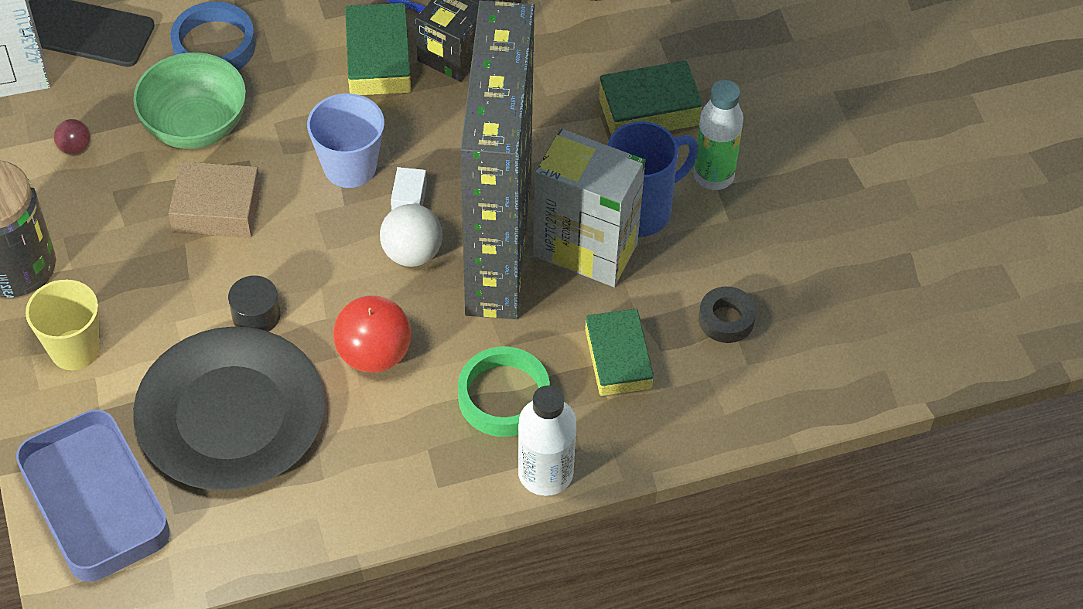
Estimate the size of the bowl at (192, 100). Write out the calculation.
True size ≈ 12.2 cm
Edge pixels: (134, 100), (244, 100)
Size in the image = 244 − 134 = 110 px
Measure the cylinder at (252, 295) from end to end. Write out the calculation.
True size ≈ 5.7 cm
Edge pixels: (249, 276), (258, 328)
Size in the image = √((258 − 249)² + (328 − 276)²) = 53 px
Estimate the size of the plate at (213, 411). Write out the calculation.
True size ≈ 19.4 cm
Edge pixels: (135, 431), (322, 385)
Size in the image = √((322 − 135)² + (431 − 385)²) = 193 px
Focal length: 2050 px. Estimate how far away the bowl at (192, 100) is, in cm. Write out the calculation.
Depth = focal length × true size / size in the image = 2050 × 12.2 / 110 = 227.4 cm
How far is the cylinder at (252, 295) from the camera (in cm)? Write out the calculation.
Depth = focal length × true size / size in the image = 2050 × 5.7 / 53 = 220.5 cm
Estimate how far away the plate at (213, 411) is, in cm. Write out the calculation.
Depth = focal length × true size / size in the image = 2050 × 19.4 / 193 = 206.1 cm
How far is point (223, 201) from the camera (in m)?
2.208
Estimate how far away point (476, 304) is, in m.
2.154
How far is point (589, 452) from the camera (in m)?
2.084
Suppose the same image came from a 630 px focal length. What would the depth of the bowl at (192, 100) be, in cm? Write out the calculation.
Depth = focal length × true size / size in the image = 630 × 12.2 / 110 = 69.9 cm
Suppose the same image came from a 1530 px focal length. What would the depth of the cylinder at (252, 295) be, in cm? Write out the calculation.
Depth = focal length × true size / size in the image = 1530 × 5.7 / 53 = 164.5 cm
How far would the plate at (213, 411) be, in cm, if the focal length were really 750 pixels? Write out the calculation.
Depth = focal length × true size / size in the image = 750 × 19.4 / 193 = 75.4 cm
